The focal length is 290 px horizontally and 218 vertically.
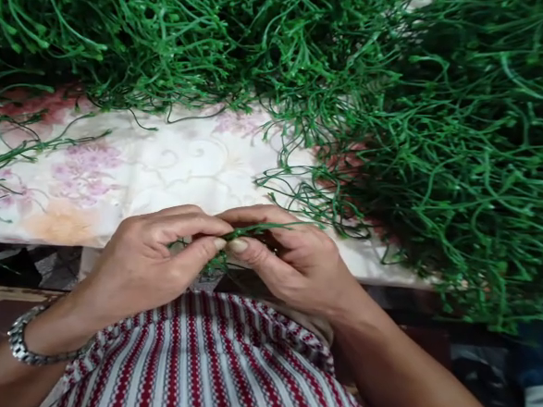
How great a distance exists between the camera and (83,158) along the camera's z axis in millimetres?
256

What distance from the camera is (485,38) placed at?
0.998 feet

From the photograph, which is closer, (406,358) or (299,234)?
(299,234)

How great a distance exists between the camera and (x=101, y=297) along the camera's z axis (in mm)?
152

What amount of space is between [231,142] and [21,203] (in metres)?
0.227

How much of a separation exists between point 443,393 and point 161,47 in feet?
1.183

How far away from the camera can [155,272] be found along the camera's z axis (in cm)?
15.6

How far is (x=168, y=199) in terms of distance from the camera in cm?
26.9

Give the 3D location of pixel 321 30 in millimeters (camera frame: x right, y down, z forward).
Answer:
(43, -213, 279)

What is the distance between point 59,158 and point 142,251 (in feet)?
0.640

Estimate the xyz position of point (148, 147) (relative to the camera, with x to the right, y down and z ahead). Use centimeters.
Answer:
(-12.7, -7.6, 27.8)

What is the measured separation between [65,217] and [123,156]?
9.8 cm

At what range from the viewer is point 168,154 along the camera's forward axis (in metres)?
0.283

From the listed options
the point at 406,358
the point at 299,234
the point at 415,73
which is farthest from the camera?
the point at 415,73

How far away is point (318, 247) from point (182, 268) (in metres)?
0.089

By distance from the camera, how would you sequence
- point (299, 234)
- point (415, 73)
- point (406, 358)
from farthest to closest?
1. point (415, 73)
2. point (406, 358)
3. point (299, 234)

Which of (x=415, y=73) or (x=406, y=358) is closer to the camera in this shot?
(x=406, y=358)

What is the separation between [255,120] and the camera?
32.2 cm

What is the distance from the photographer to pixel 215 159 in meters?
0.295

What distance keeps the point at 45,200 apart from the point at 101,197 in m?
0.054

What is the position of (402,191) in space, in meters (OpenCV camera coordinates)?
(0.104, -0.015, 0.286)

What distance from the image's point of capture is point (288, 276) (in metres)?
0.203
